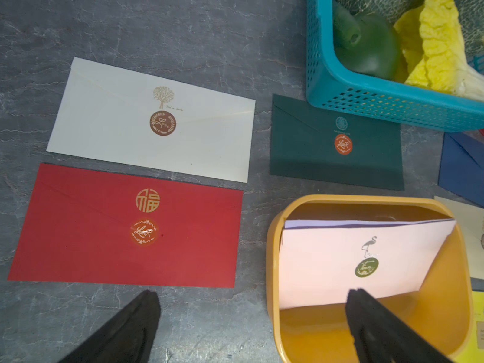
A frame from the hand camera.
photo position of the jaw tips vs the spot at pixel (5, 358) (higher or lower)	Higher.
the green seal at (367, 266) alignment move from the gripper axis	139 millimetres right and 105 millimetres down.
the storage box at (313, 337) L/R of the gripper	Right.
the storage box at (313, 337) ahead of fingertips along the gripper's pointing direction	78 millimetres.
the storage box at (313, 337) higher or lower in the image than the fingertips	Lower.
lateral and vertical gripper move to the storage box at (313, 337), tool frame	74 millimetres right and 178 millimetres down.
